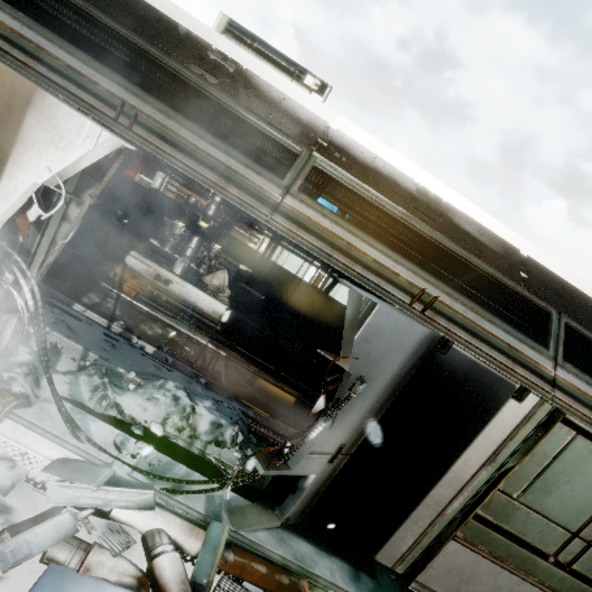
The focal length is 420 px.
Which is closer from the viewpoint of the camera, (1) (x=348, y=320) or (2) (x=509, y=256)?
(1) (x=348, y=320)

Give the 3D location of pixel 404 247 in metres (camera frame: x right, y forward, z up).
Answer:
(2.63, 10.52, 1.16)

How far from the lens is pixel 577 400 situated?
4747mm

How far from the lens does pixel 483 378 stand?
4414 millimetres

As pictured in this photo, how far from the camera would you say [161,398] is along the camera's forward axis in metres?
5.07

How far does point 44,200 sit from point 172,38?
3349 millimetres

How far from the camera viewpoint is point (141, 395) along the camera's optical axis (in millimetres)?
5004

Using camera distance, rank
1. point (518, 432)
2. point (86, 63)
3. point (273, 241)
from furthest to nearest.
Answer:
point (273, 241) > point (518, 432) > point (86, 63)

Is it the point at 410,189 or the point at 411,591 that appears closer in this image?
the point at 411,591

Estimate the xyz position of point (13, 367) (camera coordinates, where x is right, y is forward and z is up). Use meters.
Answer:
(-2.86, 4.02, -0.72)

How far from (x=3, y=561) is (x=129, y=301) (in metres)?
6.46

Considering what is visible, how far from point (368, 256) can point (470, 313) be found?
1.32 meters

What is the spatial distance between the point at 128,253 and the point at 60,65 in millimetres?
6741

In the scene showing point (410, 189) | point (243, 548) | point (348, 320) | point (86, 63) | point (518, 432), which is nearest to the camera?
point (348, 320)

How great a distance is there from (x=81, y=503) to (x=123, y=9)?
617 cm

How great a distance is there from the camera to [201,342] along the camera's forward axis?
29.4 ft

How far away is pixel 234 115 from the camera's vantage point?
8736 millimetres

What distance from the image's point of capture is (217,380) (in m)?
7.79

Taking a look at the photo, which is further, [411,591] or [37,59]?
[411,591]

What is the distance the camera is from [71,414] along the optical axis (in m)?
4.17

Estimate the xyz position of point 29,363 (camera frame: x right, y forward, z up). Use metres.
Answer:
(-2.89, 4.31, -0.73)

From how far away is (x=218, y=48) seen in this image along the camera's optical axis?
6539 millimetres

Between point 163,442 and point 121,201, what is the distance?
10440 mm
